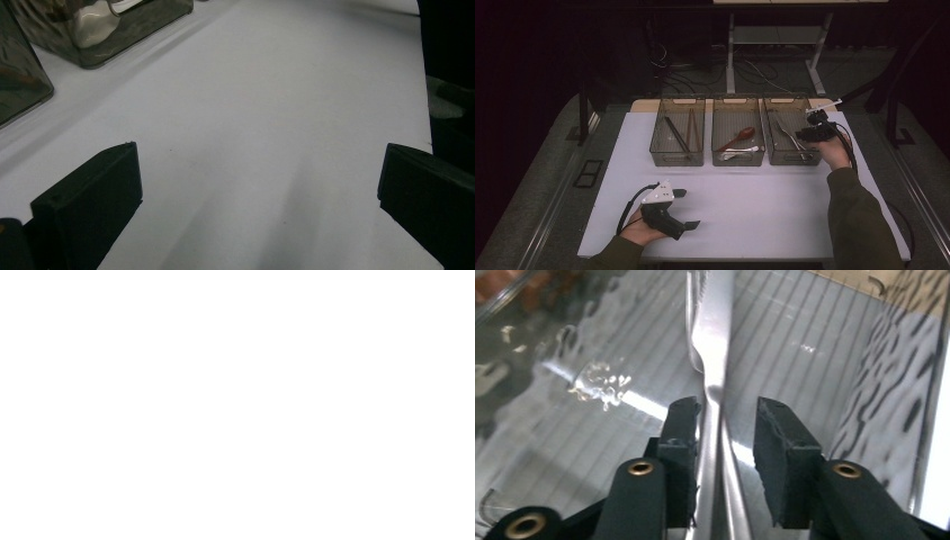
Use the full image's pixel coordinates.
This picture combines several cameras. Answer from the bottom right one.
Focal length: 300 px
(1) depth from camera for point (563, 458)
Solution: about 15.5 centimeters
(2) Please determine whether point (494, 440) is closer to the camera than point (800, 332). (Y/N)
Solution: Y
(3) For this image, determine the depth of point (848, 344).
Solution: about 20.0 centimeters
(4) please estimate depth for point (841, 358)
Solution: about 19.6 centimeters
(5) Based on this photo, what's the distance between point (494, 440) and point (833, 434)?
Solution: about 18.7 centimeters
